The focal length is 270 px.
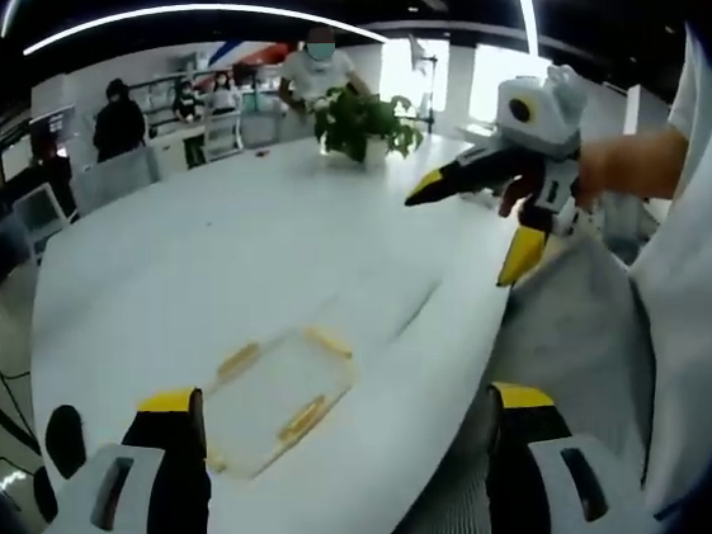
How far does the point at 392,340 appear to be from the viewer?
0.32 meters

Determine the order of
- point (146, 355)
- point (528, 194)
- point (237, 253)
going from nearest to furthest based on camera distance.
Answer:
point (528, 194)
point (146, 355)
point (237, 253)

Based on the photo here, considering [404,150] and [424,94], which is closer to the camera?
[404,150]

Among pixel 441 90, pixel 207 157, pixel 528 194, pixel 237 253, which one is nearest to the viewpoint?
pixel 528 194

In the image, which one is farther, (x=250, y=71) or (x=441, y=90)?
(x=441, y=90)

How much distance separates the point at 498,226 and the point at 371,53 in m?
6.21

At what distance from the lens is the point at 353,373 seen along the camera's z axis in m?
0.28

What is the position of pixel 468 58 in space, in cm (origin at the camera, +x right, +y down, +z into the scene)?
(232.5, -416.1, 385.5)

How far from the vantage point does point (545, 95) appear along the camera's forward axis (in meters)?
0.15

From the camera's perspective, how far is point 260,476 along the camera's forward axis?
178mm

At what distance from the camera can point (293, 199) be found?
655 millimetres

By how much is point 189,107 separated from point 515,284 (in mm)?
4824

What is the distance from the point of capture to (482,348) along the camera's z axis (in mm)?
313

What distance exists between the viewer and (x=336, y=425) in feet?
0.76

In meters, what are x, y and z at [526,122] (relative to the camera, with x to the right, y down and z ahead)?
(0.149, -0.125, 0.175)

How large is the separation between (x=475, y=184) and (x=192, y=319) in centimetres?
39.1

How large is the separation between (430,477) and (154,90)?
5285 millimetres

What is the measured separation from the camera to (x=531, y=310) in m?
0.33

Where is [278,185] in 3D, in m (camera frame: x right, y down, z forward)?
(-0.225, -0.237, 0.740)

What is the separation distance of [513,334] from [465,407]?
0.14 meters

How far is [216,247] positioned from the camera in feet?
1.53

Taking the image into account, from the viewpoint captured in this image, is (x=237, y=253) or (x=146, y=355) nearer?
(x=146, y=355)

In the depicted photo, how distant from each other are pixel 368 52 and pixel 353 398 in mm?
6678
